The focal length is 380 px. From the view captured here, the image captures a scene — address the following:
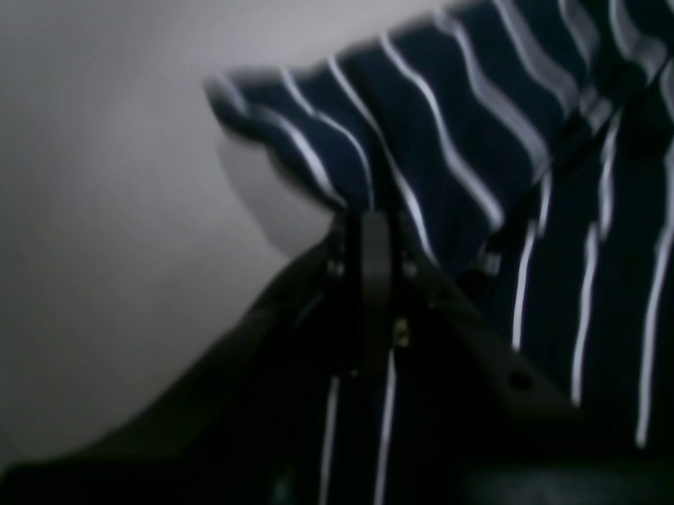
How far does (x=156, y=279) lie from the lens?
0.206m

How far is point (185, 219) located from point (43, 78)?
0.116m

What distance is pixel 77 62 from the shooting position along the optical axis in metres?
0.219

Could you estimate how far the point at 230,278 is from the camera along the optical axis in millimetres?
199

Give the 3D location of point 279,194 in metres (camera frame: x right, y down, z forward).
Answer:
(-0.029, -0.029, 0.197)

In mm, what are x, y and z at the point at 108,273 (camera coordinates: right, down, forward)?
(-120, 11, 211)

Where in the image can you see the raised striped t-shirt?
(444, 128)

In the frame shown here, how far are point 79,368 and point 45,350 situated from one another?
0.071ft

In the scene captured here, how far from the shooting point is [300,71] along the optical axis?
0.198 m

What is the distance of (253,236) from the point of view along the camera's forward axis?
19.8 cm

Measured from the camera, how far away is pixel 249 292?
197 mm

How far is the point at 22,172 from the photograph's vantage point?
22.2 cm

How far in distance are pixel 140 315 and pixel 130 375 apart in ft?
0.105

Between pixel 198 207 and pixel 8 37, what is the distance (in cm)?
15.2

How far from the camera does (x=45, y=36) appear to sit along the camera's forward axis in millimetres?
223
